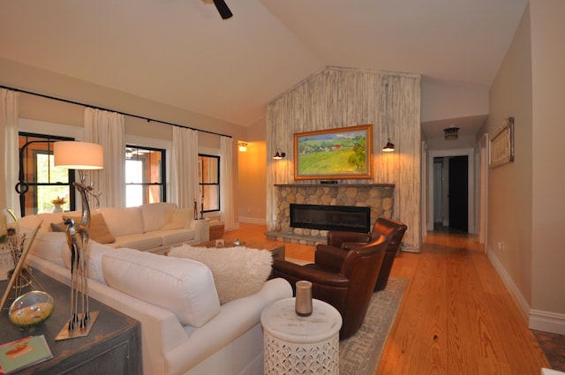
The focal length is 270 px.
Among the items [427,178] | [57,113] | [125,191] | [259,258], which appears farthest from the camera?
[427,178]

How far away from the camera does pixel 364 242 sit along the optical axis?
10.6 feet

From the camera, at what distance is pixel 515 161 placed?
285 centimetres

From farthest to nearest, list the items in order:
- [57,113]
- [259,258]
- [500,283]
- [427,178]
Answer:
[427,178]
[57,113]
[500,283]
[259,258]

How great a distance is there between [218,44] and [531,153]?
13.7ft

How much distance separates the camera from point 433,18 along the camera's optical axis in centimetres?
306

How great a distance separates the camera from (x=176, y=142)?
5637 mm

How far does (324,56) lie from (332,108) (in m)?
0.99

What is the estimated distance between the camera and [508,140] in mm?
2955

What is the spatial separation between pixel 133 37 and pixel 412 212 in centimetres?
518

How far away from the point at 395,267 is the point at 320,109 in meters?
3.42

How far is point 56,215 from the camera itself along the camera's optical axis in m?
3.44

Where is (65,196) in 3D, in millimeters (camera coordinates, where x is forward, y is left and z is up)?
(4207, 3407, -139)

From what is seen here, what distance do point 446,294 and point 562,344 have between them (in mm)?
977

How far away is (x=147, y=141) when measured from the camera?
17.1ft

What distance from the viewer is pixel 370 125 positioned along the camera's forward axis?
5.07 m

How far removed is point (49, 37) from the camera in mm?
3334

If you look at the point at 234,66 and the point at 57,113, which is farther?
the point at 234,66

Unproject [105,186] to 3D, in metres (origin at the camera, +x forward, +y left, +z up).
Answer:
(4.45, 2.94, 0.01)

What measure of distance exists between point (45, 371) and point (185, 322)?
0.47 metres

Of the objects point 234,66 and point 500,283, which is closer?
point 500,283

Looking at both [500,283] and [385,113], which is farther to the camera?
[385,113]

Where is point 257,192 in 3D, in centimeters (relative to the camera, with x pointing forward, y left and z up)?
(828, 78, -16)
